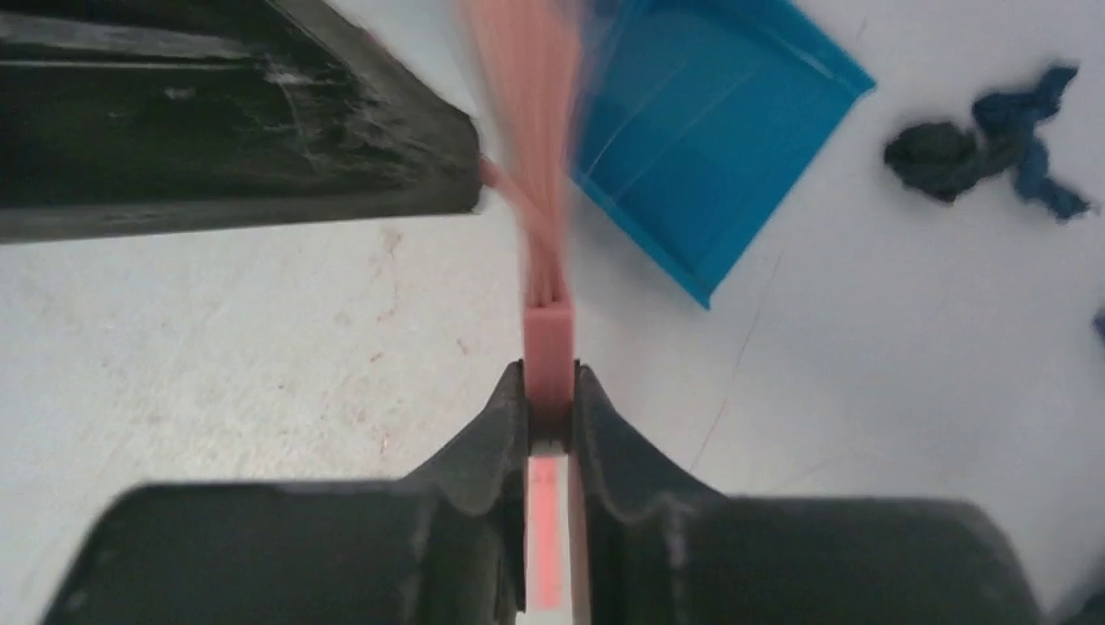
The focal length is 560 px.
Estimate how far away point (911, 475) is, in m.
0.271
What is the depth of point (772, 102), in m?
0.254
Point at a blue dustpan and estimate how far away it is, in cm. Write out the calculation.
Location: (726, 87)
Opposite edges: (600, 45), (790, 186)
Span in pixels = sqrt((790 - 600)**2 + (186 - 45)**2) = 237 px
Physical span ~ 10.6 cm
Depth = focal length * physical span / span in pixels = 560 * 10.6 / 237 = 25.0 cm
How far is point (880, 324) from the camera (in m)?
0.266
